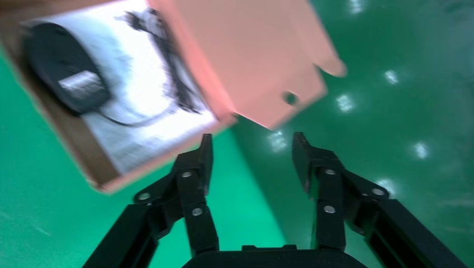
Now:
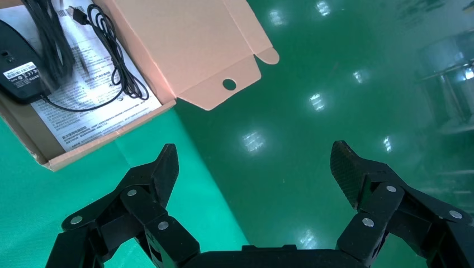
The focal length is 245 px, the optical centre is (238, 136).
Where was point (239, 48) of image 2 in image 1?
[300, 56]
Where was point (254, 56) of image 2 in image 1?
[314, 64]
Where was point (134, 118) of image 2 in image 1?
[189, 135]
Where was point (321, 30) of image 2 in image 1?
[379, 34]
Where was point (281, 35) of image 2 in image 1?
[337, 39]
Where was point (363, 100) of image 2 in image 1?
[421, 112]
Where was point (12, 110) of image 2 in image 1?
[66, 122]
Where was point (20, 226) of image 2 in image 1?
[73, 252]
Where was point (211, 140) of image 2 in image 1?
[264, 157]
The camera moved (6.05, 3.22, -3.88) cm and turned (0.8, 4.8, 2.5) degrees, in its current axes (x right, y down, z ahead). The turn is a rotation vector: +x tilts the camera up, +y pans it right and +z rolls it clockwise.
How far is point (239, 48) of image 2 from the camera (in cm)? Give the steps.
Same point in image 1: (300, 56)
Lens distortion: small
With the camera's turn undone = (300, 56) rotated by (-0.8, -4.8, -2.5) degrees = (275, 59)
Shift in x = 275 - 239 = 36 px
Pixels from centre = 275 - 238 = 37 px
Depth = (focal length * move right - pixels from centre * move ahead) / shift = (245 * 6.05 - 37 * (-3.88)) / 36 = (1482.25 - (-143.56)) / 36 = 1625.81 / 36 = 45.2 cm
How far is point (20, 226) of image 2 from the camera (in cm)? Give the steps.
Same point in image 1: (73, 252)
Lens distortion: small
With the camera's turn undone = (73, 252) rotated by (-0.8, -4.8, -2.5) degrees = (46, 272)
Shift in y = 272 - 226 = 46 px
Pixels from centre = 272 - 136 = 136 px
Depth = (focal length * move down - pixels from centre * move ahead) / shift = (245 * 3.22 - 136 * (-3.88)) / 46 = (788.9 - (-527.68)) / 46 = 1316.58 / 46 = 28.6 cm
